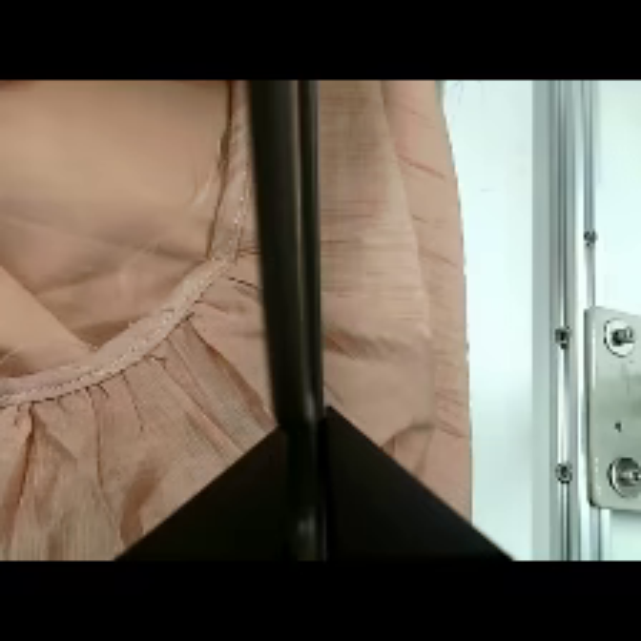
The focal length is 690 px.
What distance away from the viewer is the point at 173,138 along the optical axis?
0.804 ft

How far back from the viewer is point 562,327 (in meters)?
0.35

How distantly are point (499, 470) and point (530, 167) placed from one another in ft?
0.53

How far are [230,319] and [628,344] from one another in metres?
0.23

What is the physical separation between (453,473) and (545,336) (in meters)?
0.13

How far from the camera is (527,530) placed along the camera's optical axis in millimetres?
320

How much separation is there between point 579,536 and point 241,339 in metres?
0.21

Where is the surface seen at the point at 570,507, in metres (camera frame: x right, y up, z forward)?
(0.129, -0.084, 0.327)

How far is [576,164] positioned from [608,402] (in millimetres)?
132

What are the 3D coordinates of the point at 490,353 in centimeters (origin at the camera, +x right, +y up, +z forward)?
(9.2, -1.1, 33.1)

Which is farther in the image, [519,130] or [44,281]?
[519,130]

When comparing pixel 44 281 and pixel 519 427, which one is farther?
pixel 519 427

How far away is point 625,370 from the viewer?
34.2 centimetres

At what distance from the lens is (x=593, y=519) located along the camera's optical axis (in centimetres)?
32.9

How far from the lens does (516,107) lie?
1.203ft

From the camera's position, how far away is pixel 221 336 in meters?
0.22

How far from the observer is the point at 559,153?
37.3 centimetres

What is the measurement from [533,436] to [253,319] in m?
0.18

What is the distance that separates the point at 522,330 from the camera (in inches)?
13.42

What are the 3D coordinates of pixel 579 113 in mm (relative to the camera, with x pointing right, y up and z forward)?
(157, 123, 385)
